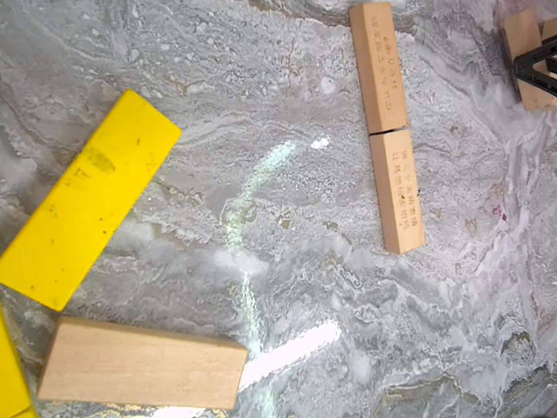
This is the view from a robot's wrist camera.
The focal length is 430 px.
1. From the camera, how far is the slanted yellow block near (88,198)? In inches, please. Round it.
7 in.
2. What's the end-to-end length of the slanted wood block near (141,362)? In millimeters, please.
88 mm.
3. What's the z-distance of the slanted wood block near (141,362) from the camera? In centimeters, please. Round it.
20 cm.
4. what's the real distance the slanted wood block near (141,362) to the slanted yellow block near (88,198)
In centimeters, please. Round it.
7 cm.
